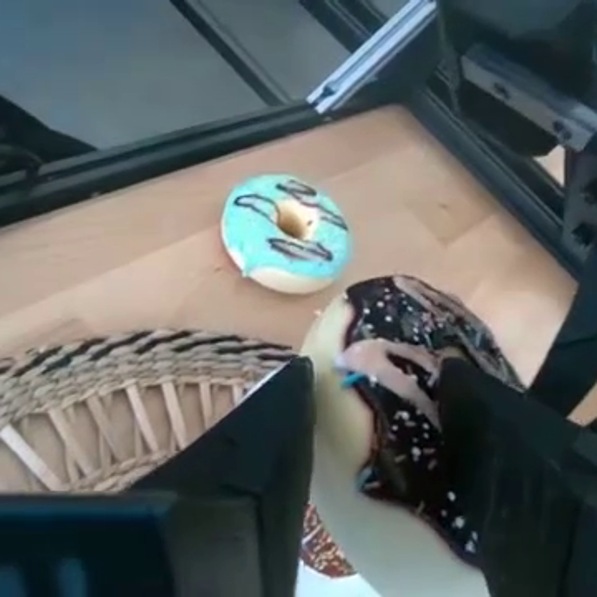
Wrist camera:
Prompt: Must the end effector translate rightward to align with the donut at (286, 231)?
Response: no

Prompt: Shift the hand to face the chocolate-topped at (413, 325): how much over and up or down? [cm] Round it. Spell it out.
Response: one centimetre right, then one centimetre up

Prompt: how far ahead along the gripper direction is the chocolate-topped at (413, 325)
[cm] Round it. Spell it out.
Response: one centimetre

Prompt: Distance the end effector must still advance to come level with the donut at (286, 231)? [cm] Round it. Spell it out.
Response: twenty-three centimetres

